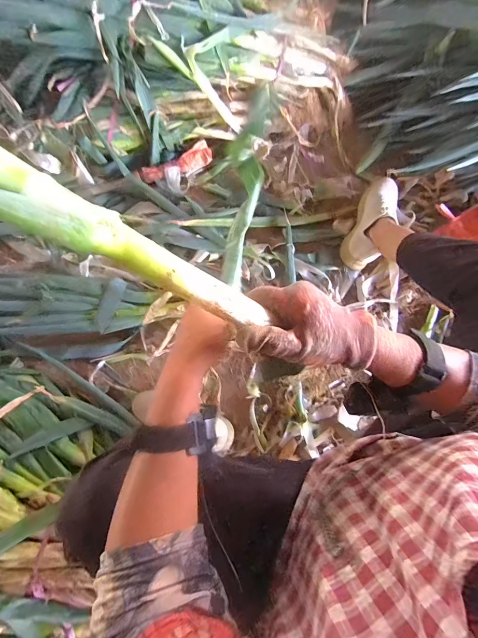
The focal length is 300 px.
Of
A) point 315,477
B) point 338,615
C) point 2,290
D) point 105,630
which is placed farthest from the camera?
point 2,290

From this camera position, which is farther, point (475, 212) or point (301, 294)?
point (475, 212)

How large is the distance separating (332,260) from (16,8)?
0.88 metres

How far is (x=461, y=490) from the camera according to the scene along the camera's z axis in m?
0.19

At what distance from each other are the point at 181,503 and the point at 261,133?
890mm

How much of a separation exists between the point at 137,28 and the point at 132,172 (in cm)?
29.2

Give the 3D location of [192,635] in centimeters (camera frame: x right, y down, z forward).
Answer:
(-3.3, 22.2, 21.0)

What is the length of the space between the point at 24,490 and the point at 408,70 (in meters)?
1.28

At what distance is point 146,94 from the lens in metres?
0.74

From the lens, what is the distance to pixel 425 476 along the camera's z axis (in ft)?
0.79

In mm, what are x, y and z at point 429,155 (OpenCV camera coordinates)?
(523, -450, 823)

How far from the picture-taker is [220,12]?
681 mm

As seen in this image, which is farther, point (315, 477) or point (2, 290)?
point (2, 290)

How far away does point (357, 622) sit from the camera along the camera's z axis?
192mm

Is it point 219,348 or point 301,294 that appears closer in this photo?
point 301,294

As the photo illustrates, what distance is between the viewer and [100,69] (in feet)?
2.42

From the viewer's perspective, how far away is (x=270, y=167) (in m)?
0.86

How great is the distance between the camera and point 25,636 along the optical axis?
0.48m

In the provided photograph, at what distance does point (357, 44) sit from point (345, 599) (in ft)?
3.68

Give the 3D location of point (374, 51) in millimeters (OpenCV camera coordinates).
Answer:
(353, -697, 779)

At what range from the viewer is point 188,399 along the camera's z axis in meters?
0.28

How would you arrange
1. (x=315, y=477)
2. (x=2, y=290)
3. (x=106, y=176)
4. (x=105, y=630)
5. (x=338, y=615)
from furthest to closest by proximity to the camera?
(x=106, y=176), (x=2, y=290), (x=315, y=477), (x=105, y=630), (x=338, y=615)

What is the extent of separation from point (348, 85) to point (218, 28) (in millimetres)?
395
